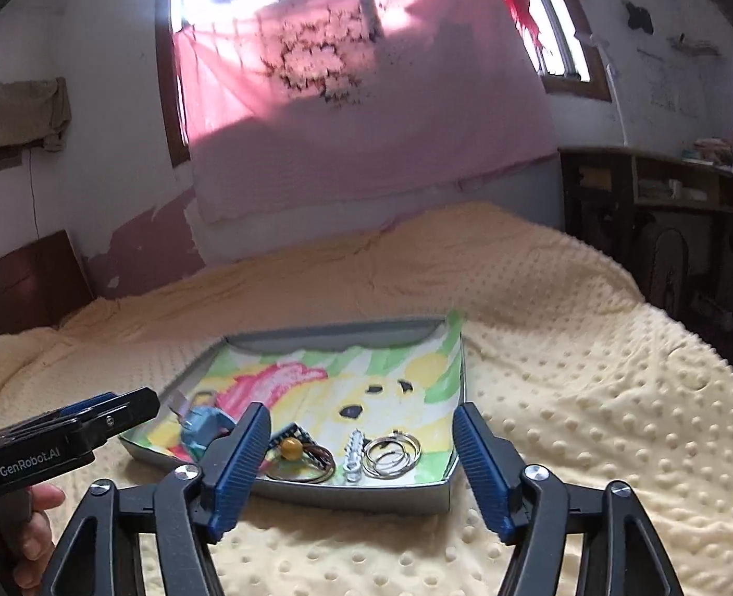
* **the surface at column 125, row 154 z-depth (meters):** 1.052
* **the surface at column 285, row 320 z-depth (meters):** 0.670
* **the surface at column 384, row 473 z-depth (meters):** 0.210
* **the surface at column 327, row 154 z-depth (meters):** 1.013
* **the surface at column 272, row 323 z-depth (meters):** 0.667
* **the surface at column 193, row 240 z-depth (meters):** 1.194
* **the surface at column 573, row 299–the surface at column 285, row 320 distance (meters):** 0.553
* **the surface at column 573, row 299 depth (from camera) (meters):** 0.415
